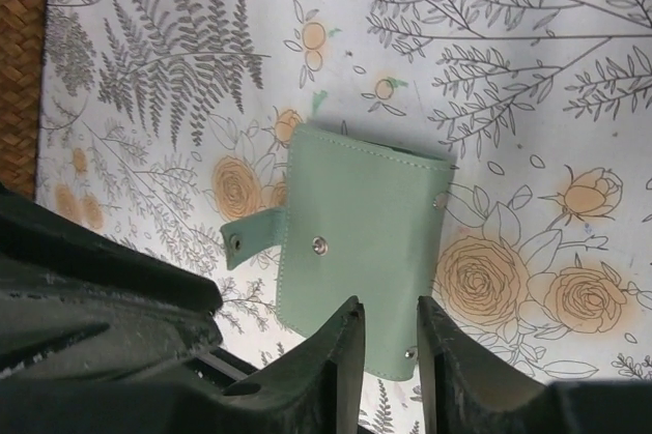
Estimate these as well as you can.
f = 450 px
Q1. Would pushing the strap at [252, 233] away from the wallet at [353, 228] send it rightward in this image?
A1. no

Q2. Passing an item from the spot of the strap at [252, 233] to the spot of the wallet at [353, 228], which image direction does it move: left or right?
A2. right

